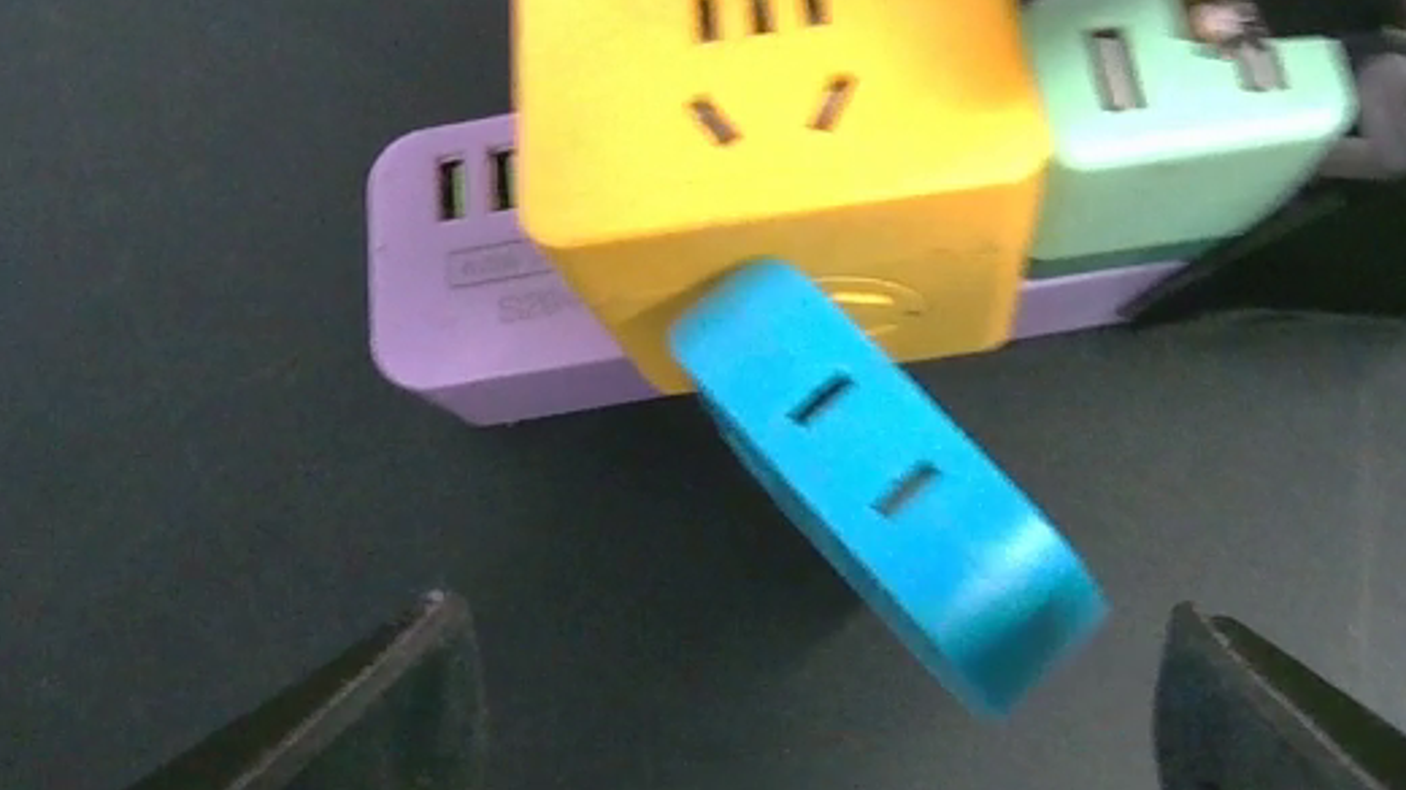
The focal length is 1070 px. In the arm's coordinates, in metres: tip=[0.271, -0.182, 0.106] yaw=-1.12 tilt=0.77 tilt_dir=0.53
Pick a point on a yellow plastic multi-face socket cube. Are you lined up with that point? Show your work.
Yellow plastic multi-face socket cube: at (771, 55)
Going straight down, the gripper lands at: (867, 669)
Offset right in the picture: about -0.007 m
Offset up in the picture: about 0.067 m
Picture right, in the arm's axes = (cos(yaw), sin(yaw)) = (cos(-1.12), sin(-1.12)) = (0.436, -0.900)
Picture up, in the arm's axes = (-sin(yaw), cos(yaw)) = (0.900, 0.436)
Move = offset right * picture right + offset up * picture up = -0.007 * (0.436, -0.900) + 0.067 * (0.900, 0.436) = (0.057, 0.036) m
Goal = tip + move = (0.271, -0.182) + (0.057, 0.036) = (0.328, -0.146) m
Length of the move = sqrt(0.057^2 + 0.036^2) = 0.067 m
Lined up (within 0.02 m)? 0.067 >= 0.02, so no
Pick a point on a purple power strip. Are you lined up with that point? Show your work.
Purple power strip: at (482, 331)
Going straight down, the gripper lands at: (867, 669)
Offset right in the picture: about -0.062 m
Offset up in the picture: about 0.052 m
Picture right, in the arm's axes = (cos(yaw), sin(yaw)) = (cos(-1.12), sin(-1.12)) = (0.436, -0.900)
Picture up, in the arm's axes = (-sin(yaw), cos(yaw)) = (0.900, 0.436)
Move = offset right * picture right + offset up * picture up = -0.062 * (0.436, -0.900) + 0.052 * (0.900, 0.436) = (0.020, 0.078) m
Goal = tip + move = (0.271, -0.182) + (0.020, 0.078) = (0.291, -0.104) m
Length of the move = sqrt(0.020^2 + 0.078^2) = 0.081 m
Lined up (within 0.02 m)? 0.081 >= 0.02, so no
